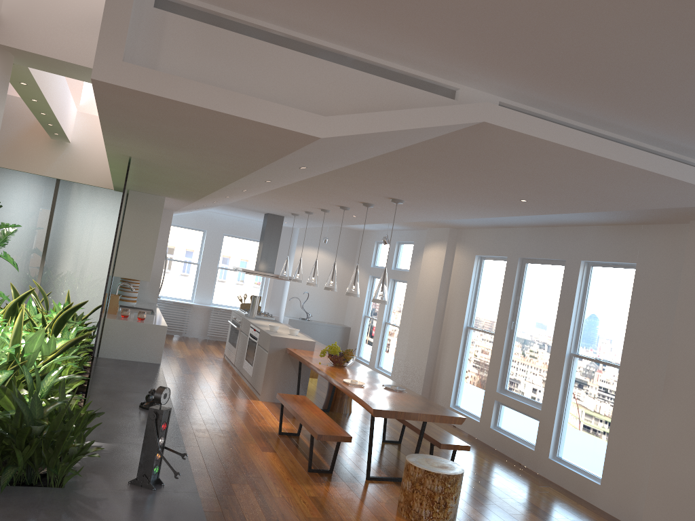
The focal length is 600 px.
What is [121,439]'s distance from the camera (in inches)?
161

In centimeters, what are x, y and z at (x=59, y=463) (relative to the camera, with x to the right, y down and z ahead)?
(-148, 105, 310)

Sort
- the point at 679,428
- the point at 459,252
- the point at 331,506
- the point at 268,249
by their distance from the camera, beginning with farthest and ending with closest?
the point at 268,249 → the point at 459,252 → the point at 679,428 → the point at 331,506

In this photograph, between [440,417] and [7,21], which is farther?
[440,417]

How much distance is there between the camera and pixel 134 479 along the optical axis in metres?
3.38

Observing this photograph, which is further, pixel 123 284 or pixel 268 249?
pixel 268 249

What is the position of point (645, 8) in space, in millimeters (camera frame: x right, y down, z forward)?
(921, -780, 1862)

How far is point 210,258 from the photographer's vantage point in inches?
476

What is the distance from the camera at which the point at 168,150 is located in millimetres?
3452

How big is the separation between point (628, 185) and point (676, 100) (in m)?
0.96

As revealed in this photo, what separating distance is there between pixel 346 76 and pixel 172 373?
659cm

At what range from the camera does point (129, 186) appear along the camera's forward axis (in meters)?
6.27

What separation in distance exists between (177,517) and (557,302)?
4.98m

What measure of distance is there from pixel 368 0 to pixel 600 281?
501cm

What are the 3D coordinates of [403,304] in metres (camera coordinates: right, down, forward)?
(0.94, 0.75, 10.16)

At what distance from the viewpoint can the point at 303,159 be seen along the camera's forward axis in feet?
11.0

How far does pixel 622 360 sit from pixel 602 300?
0.75 metres

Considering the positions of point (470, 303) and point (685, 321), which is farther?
point (470, 303)

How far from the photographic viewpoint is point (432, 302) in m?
8.99

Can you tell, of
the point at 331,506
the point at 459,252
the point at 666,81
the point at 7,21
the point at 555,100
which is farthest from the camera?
the point at 459,252

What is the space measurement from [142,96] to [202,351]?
28.6ft

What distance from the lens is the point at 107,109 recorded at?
2625 mm

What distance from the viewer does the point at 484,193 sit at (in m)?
4.54
